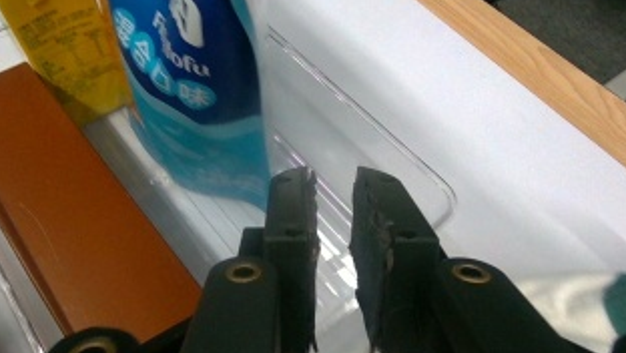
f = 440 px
Report the depth value at point (336, 281). Use inches. Format: JSON
Answer:
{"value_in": 9.3}
Say how far point (580, 141) is from point (596, 173). Use inches. Format: JSON
Answer:
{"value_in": 1.0}
Give the 3D distance separating point (352, 309) and point (51, 225). Use inches. Format: JSON
Answer:
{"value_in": 5.8}
I'd like to know how much farther point (596, 173) is than point (193, 231) from where the camera is. Use inches. Format: JSON
Answer:
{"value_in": 2.3}
Depth check: which is nearer the camera, point (580, 141) or point (51, 225)? Format: JSON
Answer:
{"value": "point (51, 225)"}
what is distance of point (123, 279) to the camera
Use inches. Format: JSON
Answer:
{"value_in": 6.4}
From the camera, how far is point (352, 309) in inches? Format: JSON
Answer:
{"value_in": 8.9}
